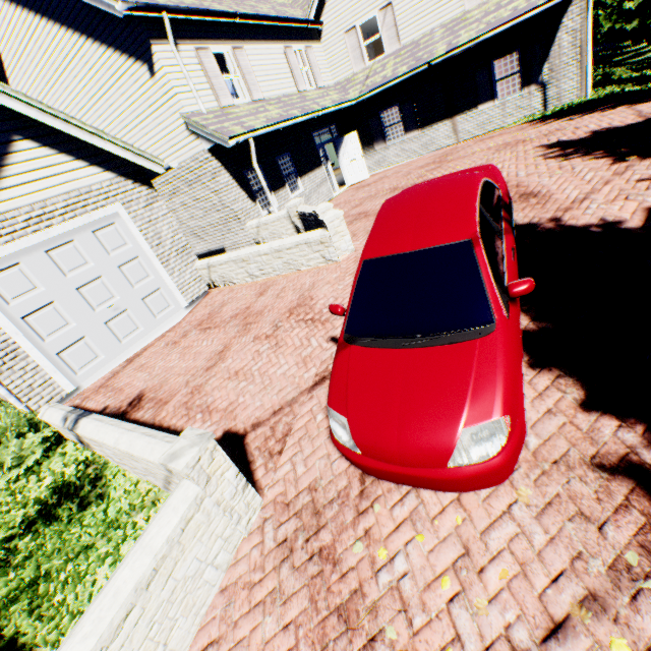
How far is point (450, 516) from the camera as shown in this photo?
9.95 ft

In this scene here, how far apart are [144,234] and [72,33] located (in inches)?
280

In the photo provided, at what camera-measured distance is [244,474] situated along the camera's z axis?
172 inches

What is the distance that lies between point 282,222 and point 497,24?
10802mm

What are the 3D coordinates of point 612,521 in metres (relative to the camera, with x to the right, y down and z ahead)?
(2.23, 1.52, 2.53)

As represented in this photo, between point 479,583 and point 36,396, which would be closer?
point 479,583

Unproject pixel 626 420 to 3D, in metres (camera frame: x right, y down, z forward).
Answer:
(2.72, 0.86, 2.95)

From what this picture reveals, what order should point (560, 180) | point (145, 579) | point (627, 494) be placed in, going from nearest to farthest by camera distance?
1. point (627, 494)
2. point (145, 579)
3. point (560, 180)

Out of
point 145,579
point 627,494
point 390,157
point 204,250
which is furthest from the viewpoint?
point 390,157

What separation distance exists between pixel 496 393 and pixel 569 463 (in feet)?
3.36

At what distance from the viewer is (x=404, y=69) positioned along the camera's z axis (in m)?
13.8

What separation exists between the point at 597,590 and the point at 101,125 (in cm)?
1606

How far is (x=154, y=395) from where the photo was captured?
6.49 m

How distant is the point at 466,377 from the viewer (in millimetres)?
2850

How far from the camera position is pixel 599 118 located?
28.5 feet

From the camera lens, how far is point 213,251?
12695 millimetres

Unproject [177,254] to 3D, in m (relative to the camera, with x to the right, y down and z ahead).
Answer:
(-4.16, -1.99, 9.15)

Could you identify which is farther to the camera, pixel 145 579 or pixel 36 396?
pixel 36 396

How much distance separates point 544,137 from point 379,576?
1125 centimetres

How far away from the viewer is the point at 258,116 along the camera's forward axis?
10875mm

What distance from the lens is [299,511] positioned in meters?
3.73

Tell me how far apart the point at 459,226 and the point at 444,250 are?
0.34m

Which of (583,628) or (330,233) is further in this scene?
(330,233)
